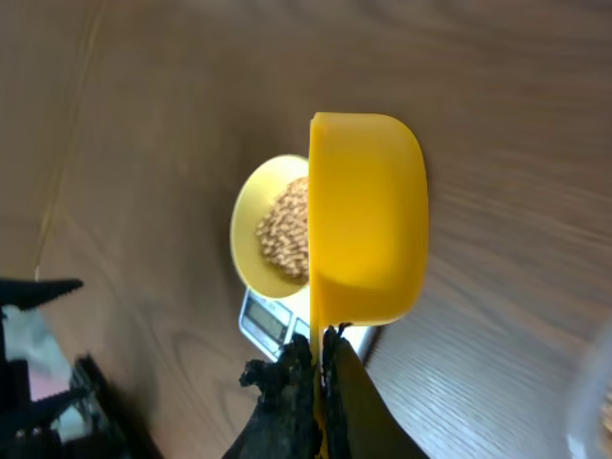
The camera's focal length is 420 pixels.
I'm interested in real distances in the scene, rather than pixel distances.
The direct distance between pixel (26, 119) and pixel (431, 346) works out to 36.1 inches.
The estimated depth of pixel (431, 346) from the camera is 13.1 inches.
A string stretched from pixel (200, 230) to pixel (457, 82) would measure 14.2 inches.
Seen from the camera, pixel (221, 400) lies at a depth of 19.4 inches.
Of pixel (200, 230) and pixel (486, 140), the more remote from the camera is pixel (200, 230).
